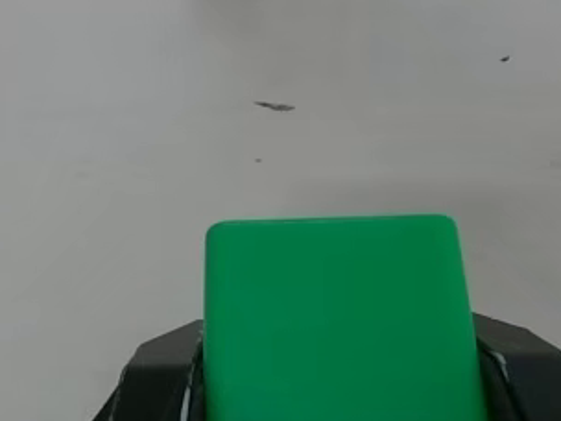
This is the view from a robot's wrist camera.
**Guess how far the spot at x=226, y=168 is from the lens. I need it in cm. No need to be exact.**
Approx. 11 centimetres

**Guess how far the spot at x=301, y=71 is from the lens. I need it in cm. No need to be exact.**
Approx. 12 centimetres

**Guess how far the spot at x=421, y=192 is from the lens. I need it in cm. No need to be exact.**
Approx. 11 centimetres

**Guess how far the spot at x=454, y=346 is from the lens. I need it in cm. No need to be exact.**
Approx. 7 centimetres

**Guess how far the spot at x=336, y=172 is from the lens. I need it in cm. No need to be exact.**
Approx. 11 centimetres

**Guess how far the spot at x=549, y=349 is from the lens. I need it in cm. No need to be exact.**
Approx. 8 centimetres

